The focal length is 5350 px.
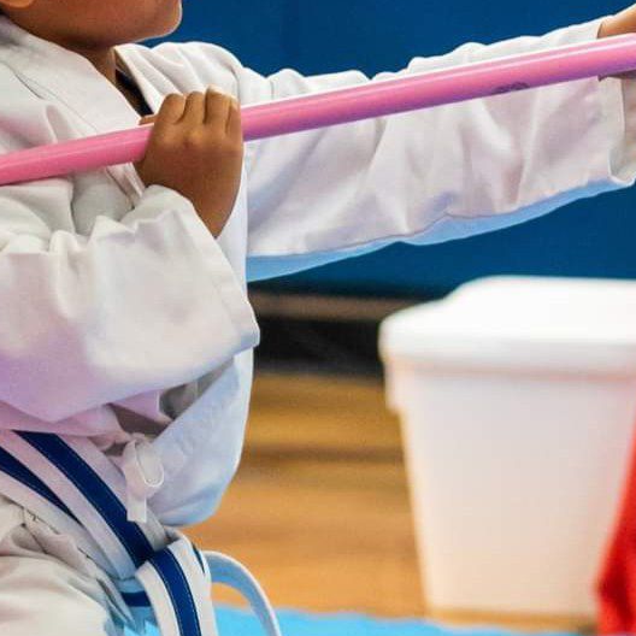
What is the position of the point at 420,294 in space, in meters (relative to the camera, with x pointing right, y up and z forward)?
(0.24, 0.06, 12.73)

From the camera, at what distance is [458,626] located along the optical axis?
754 centimetres

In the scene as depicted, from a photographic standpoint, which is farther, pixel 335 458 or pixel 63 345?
pixel 335 458

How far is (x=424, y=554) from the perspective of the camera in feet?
25.6

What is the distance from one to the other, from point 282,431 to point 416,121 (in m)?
7.38

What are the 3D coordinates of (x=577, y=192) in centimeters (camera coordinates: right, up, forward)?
(19, 9, 387)

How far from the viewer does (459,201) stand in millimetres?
3870

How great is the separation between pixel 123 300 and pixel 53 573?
0.86ft

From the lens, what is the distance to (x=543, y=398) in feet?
24.4

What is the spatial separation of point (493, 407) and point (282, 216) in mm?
3635

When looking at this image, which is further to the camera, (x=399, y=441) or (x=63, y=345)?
(x=399, y=441)

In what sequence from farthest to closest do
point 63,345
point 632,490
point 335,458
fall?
point 335,458
point 632,490
point 63,345

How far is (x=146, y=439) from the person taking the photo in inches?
135

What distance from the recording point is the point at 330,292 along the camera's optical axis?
1292cm

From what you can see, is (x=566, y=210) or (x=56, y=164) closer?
(x=56, y=164)

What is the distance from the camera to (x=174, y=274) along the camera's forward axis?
3195 millimetres

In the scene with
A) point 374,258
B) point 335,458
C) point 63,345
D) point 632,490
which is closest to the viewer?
point 63,345

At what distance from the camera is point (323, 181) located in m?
3.87

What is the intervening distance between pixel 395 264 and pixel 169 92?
8.90m

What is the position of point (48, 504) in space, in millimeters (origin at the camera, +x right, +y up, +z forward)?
(-171, -118, 3398)

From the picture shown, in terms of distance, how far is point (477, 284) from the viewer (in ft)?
27.2

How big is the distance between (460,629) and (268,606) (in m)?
3.79

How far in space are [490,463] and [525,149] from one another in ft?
12.1
